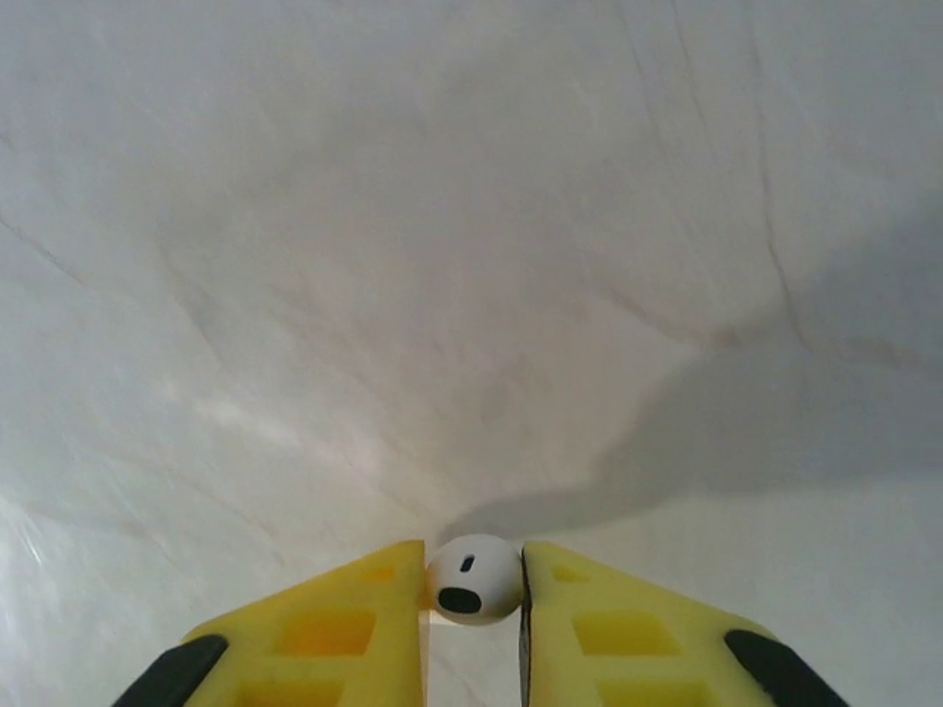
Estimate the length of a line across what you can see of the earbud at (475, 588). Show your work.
Physical size ≈ 1.3 cm
Endpoints: (475, 535), (475, 623)
Size in the image = 623 - 535 = 88 px
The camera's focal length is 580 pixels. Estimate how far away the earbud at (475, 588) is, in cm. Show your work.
Depth = focal length × physical size / size in the image = 580 × 1.3 / 88 = 8.6 cm
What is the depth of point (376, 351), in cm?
10.0
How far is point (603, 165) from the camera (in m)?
0.09
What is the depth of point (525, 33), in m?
0.09
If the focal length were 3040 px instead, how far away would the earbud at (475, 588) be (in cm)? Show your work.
Depth = focal length × physical size / size in the image = 3040 × 1.3 / 88 = 44.9 cm
